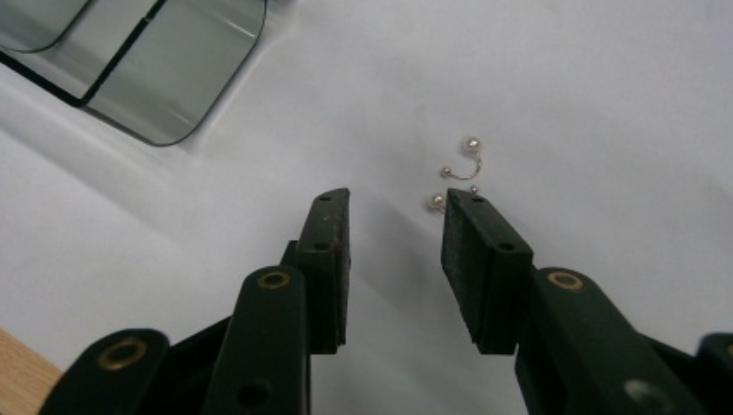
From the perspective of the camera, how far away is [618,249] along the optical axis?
12.4 cm

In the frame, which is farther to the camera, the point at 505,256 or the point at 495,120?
the point at 495,120

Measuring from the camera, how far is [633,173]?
127 mm

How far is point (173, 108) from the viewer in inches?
5.10

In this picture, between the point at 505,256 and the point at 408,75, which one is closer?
the point at 505,256

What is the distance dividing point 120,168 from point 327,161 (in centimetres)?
7.1

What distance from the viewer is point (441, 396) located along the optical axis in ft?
0.388

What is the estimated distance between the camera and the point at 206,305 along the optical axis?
12.2cm

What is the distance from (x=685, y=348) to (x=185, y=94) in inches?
7.34

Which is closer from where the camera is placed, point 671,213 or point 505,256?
point 505,256

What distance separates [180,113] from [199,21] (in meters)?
0.035

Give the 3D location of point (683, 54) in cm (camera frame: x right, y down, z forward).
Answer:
(11.4, -5.5, 13.3)

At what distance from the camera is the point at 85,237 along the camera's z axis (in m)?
0.124

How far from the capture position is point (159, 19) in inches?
5.27

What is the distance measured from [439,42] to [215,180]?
0.092 meters

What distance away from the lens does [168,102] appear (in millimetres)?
130

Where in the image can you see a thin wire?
(464, 178)

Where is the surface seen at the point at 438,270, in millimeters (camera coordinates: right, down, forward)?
(24, 20, 123)
